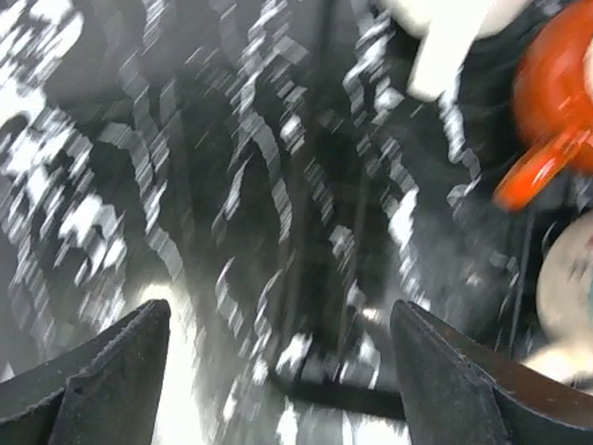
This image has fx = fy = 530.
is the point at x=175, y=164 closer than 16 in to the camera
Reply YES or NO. YES
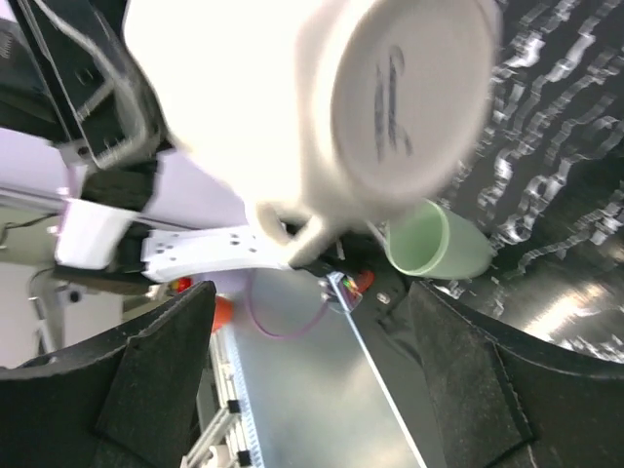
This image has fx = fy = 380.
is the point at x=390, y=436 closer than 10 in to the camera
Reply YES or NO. NO
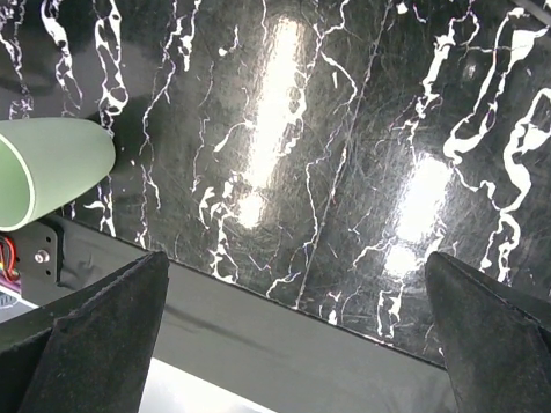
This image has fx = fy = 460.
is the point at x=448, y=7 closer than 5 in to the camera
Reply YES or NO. NO
